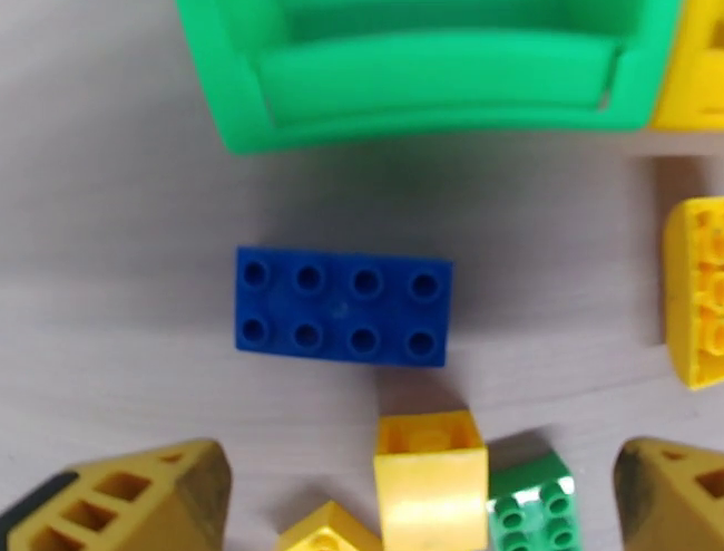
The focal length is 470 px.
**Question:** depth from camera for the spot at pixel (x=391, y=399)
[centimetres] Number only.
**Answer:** 15.2

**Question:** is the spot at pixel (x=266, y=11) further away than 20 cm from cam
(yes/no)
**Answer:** No

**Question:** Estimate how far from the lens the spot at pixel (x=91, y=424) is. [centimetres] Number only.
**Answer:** 16.4

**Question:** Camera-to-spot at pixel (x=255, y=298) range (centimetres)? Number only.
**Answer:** 13.3

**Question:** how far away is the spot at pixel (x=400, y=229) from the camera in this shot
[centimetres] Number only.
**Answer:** 14.7

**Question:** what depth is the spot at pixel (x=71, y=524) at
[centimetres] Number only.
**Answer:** 5.4

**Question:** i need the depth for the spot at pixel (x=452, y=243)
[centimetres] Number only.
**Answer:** 14.6

